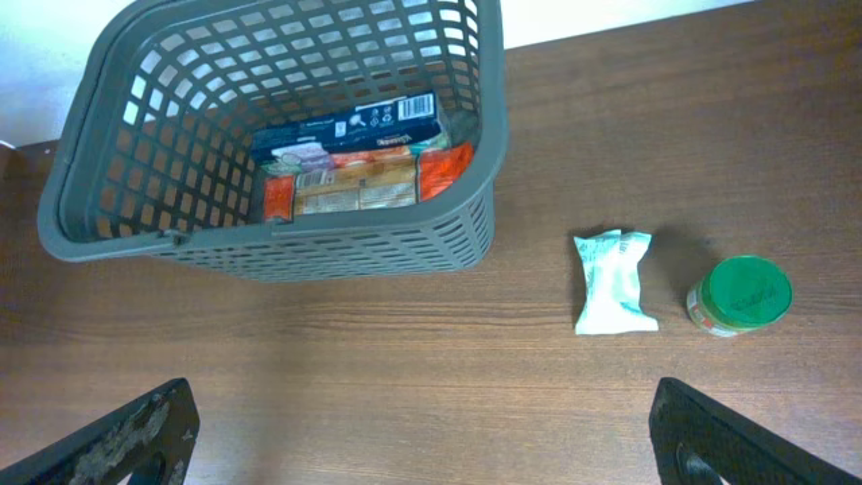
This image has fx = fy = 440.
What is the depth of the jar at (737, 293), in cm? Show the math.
True span: about 6.7 cm
Edge pixels: (728, 258), (748, 330)
Span in pixels = sqrt((748 - 728)^2 + (330 - 258)^2) = 75 px
Distance = focal length * true span / span in pixels = 440 * 6.7 / 75 = 39.3 cm
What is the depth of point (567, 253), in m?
0.538
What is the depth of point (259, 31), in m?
0.499
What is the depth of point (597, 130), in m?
0.582
